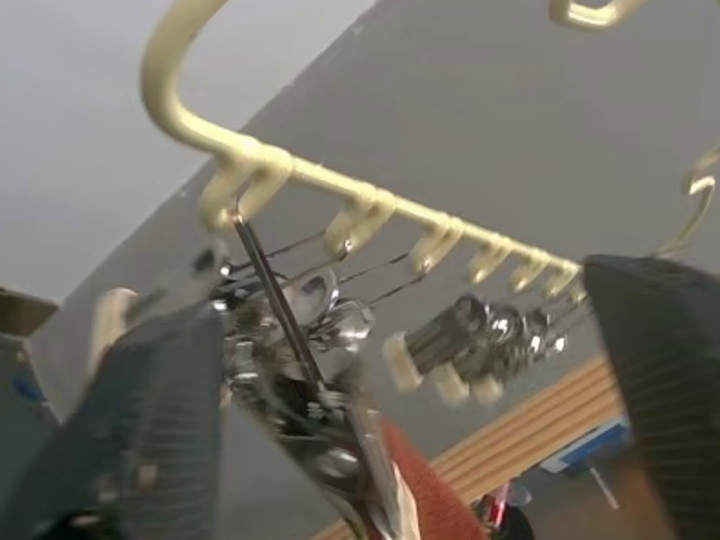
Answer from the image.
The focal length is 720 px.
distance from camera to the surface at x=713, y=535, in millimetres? It's roughly 77 millimetres from the lens.
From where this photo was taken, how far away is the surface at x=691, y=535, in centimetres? Roughly 8.1 centimetres.
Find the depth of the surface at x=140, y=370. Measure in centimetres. Depth: 8.3 centimetres.
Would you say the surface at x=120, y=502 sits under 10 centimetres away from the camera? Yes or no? Yes
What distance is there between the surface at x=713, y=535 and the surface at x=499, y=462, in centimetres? Approximately 47.0 centimetres.
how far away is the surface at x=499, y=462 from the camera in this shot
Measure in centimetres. Maybe 52.9 centimetres.
